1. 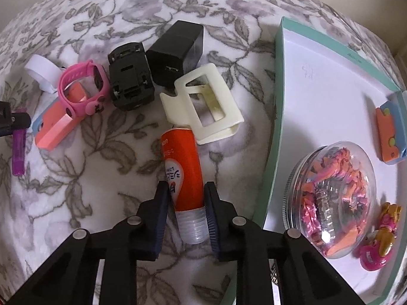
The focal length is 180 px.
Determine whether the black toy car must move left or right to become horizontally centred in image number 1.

right

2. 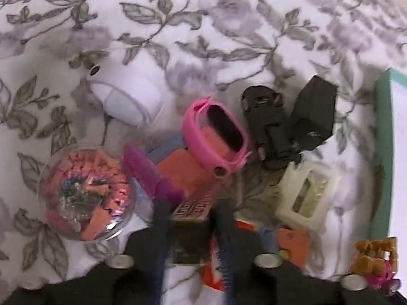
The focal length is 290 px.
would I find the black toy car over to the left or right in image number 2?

right

